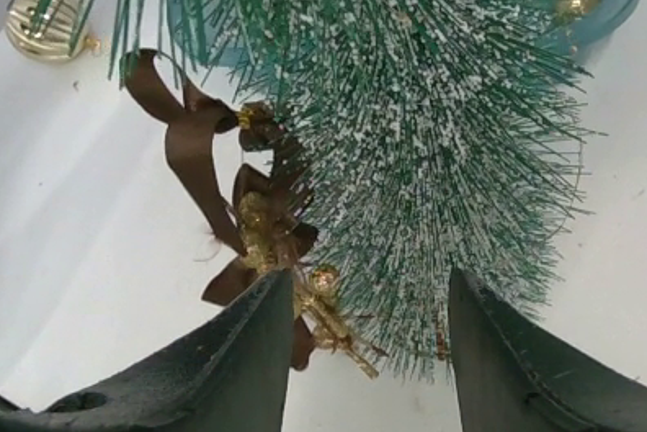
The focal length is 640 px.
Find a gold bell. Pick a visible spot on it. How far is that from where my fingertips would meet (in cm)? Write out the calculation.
Where the fingertips would meet: pixel (367, 286), depth ≈ 14.9 cm
Gold bell: pixel (41, 45), depth ≈ 63.6 cm
Ahead = object depth − fingertip depth = 63.6 − 14.9 = 48.7 cm
Right of the fingertips ≈ -33.1 cm
Down from the fingertips ≈ -18.7 cm
Total distance = √(ahead² + right² + down²) = √(48.7² + (-33.1)² + (-18.7)²) = 61.8 cm
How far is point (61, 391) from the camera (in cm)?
47.7
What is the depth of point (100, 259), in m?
0.526
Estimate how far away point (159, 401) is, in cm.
7.5
